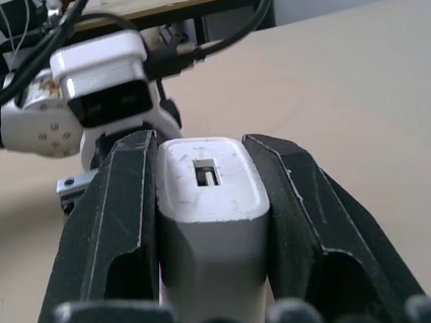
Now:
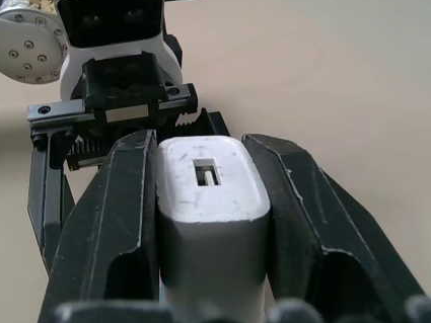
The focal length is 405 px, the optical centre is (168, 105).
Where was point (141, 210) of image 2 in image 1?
on the gripper
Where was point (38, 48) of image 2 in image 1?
[62, 128]
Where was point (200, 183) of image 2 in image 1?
on the gripper
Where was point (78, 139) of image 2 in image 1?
hidden
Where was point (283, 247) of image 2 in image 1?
on the gripper
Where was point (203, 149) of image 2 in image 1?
on the gripper
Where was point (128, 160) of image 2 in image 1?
on the gripper
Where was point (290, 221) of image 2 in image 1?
on the gripper
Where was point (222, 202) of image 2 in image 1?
on the gripper
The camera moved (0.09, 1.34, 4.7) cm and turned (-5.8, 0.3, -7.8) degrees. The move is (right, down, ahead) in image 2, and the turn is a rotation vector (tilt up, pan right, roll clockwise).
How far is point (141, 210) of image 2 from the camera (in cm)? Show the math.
Same point in image 1: it moves with the camera, so can't triangulate
Depth by eye: about 6.4 cm
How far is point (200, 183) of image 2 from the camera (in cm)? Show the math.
Same point in image 1: it moves with the camera, so can't triangulate
Depth by eye: about 8.0 cm
